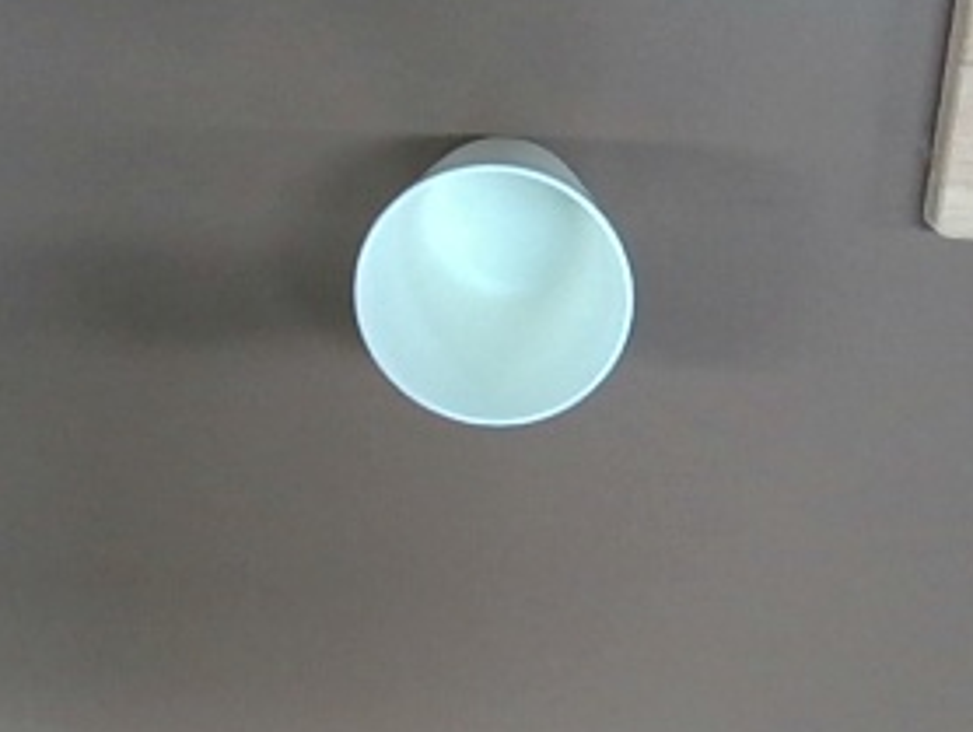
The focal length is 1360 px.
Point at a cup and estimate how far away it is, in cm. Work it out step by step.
Position in the image: (495, 274)
Opposite edges: (392, 382), (596, 207)
Size in the image = sqrt((596 - 392)^2 + (382 - 207)^2) = 269 px
Physical size ≈ 8.1 cm
Distance from the camera = focal length * physical size / size in the image = 1360 * 8.1 / 269 = 41.0 cm
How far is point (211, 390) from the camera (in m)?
0.476
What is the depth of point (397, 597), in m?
0.502
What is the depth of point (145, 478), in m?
0.489
